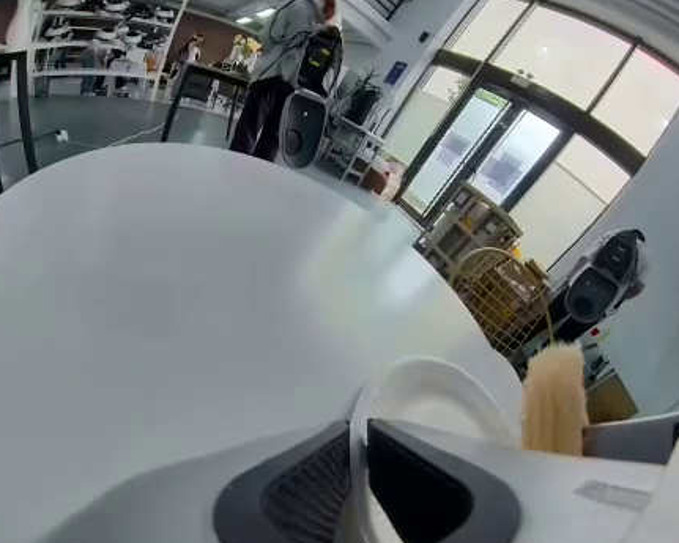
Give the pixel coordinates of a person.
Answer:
(290, 41)

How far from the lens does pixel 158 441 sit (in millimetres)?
72

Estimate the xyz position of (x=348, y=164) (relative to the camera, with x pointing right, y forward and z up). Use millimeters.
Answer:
(123, 3329, 1531)

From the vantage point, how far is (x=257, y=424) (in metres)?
0.099

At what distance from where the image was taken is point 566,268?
2202mm

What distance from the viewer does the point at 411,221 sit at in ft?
11.969

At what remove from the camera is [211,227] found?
187 millimetres

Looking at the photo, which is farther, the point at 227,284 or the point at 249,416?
the point at 227,284

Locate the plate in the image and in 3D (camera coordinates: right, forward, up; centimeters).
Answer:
[448, 398], at (7.9, 14.7, -9.1)

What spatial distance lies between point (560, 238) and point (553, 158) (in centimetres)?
108.5

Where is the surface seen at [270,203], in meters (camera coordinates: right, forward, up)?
(-0.076, 0.259, 0.075)

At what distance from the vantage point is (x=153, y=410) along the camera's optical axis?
8.0 cm

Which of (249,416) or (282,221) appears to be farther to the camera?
(282,221)

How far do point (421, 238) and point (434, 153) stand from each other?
2.226m

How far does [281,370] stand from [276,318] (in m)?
0.037

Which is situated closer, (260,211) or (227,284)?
(227,284)

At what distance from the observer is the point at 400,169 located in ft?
12.407

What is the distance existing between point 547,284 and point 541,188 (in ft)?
4.881

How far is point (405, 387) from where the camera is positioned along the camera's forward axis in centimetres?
14.0

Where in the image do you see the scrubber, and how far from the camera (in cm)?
(552, 402), 10.5 cm
